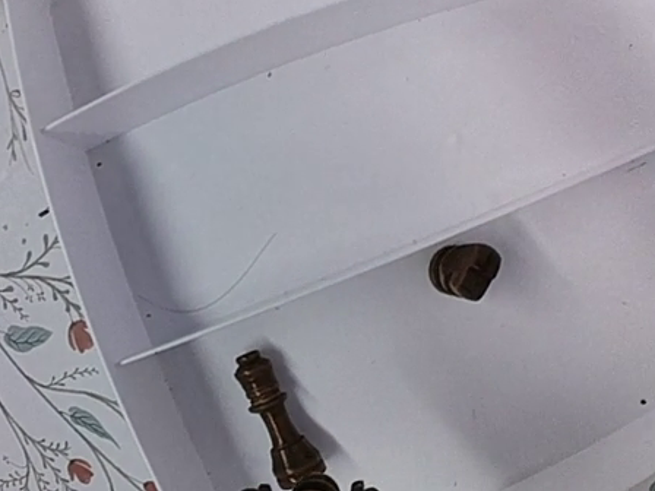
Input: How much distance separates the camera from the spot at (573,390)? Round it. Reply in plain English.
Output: I'd estimate 17 centimeters.
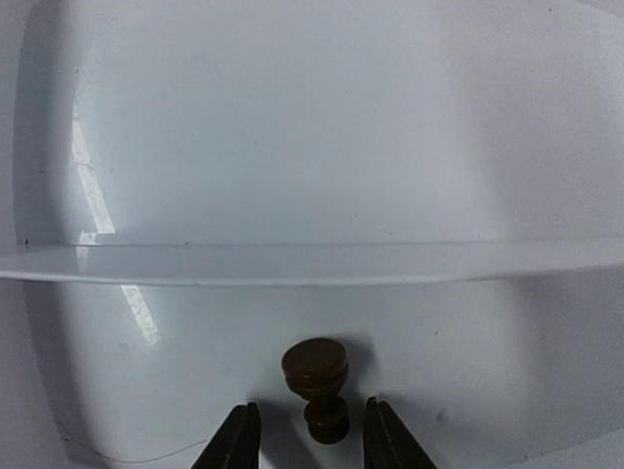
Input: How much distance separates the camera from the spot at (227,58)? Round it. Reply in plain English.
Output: I'd estimate 8 centimeters.
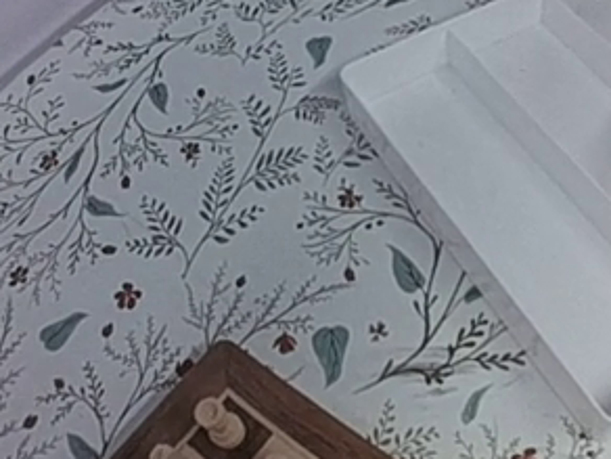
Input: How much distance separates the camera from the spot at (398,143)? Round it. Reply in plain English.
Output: I'd estimate 39 centimeters.
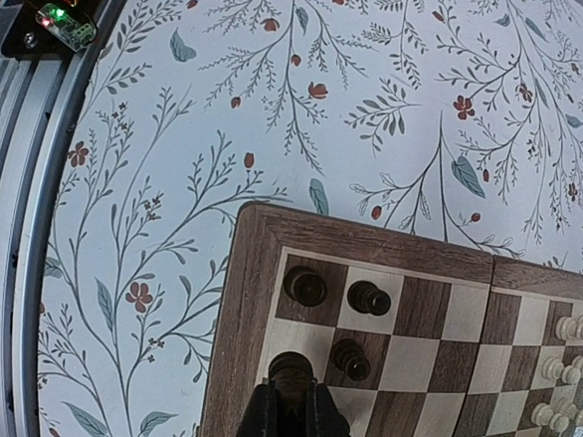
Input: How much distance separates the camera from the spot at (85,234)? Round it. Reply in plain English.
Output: I'd estimate 17 centimeters.
